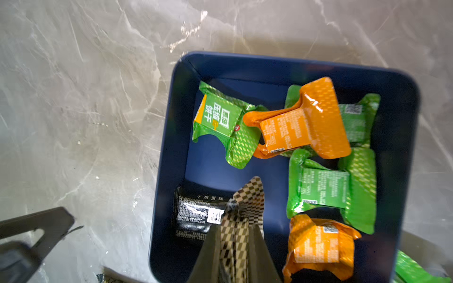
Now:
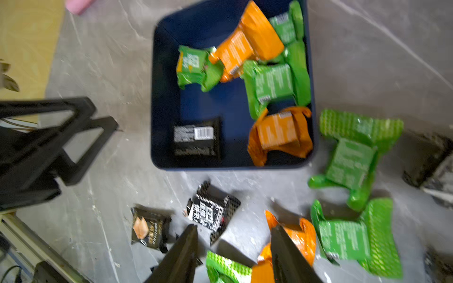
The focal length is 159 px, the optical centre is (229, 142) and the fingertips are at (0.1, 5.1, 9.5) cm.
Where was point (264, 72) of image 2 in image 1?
[316, 169]
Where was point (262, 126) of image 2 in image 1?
[301, 235]
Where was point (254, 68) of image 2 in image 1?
[304, 158]
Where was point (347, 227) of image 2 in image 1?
out of view
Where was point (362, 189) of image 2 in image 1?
out of view
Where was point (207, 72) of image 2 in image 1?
[237, 137]
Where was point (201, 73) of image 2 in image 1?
[230, 137]
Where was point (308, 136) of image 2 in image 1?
[351, 262]
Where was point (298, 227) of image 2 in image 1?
out of view
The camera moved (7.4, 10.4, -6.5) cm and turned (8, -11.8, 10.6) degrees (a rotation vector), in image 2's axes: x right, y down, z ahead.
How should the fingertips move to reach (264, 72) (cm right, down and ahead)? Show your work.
Match in image 1: (316, 169)
Lens distortion: small
With the camera's turn undone = (316, 169) rotated by (-8, 11.8, -10.6) degrees = (375, 175)
Parallax in x = 375 - 264 = 111 px
Pixels from centre = 375 - 229 = 146 px
Depth = (focal length × move right - pixels from centre × move ahead) / parallax = (159 × 7.4 - 146 × (-6.5)) / 111 = (1176.6 - (-949)) / 111 = 2125.6 / 111 = 19.1 cm
Right of the camera ≈ 4.2 cm
Down from the camera ≈ -7.9 cm
From the fingertips = (right, down, depth) - fingertips = (4.2, -7.9, 19.1) - (0.1, 5.1, 9.5) = (4.1, -13.0, 9.6) cm
Is that point where the fingertips would close? no
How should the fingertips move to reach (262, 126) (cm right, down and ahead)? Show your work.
Match in image 1: (301, 235)
Lens distortion: small
With the camera's turn undone = (301, 235) rotated by (-8, 11.8, -10.6) degrees = (379, 262)
Parallax in y = 262 - 126 = 136 px
Pixels from centre = 262 - 142 = 120 px
Depth = (focal length × move down - pixels from centre × move ahead) / parallax = (159 × 10.4 - 120 × (-6.5)) / 136 = (1653.6 - (-780)) / 136 = 2433.6 / 136 = 17.9 cm
Right of the camera = (x - centre x) × depth / focal length = (262 - 229) × 17.9 / 159 = 3.7 cm
Down from the camera = (y - centre y) × depth / focal length = (126 - 142) × 17.9 / 159 = -1.8 cm
From the fingertips = (right, down, depth) - fingertips = (3.7, -1.8, 17.9) - (0.1, 5.1, 9.5) = (3.6, -6.9, 8.4) cm
Is that point where the fingertips would close? no
